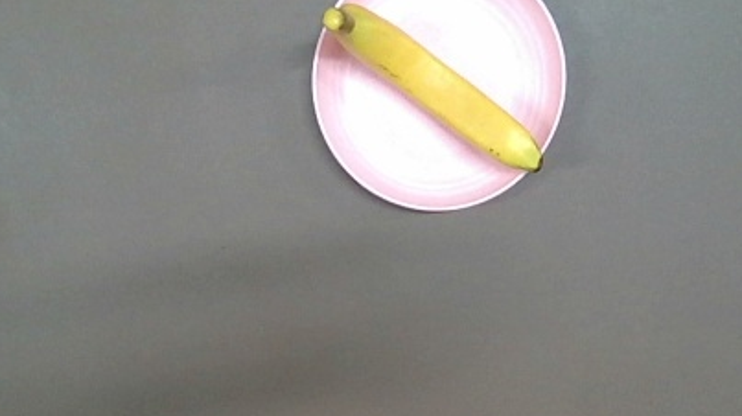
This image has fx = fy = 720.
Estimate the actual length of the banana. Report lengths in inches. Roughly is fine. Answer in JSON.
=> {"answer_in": 8}
